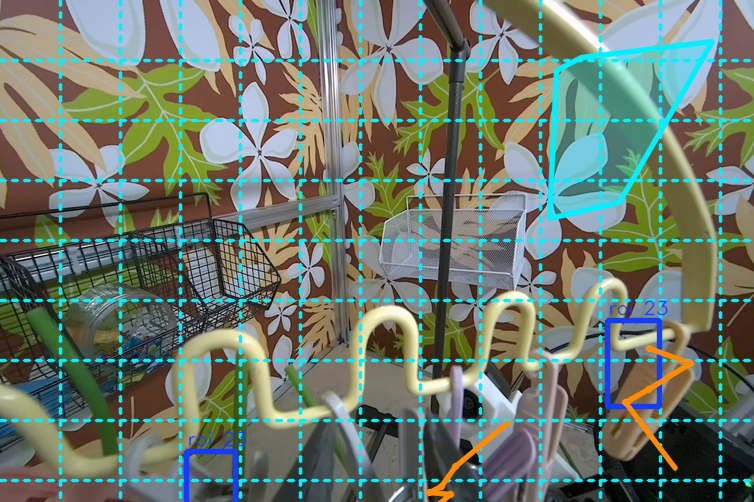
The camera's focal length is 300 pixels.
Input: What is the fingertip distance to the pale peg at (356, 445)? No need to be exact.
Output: About 0.01 m.
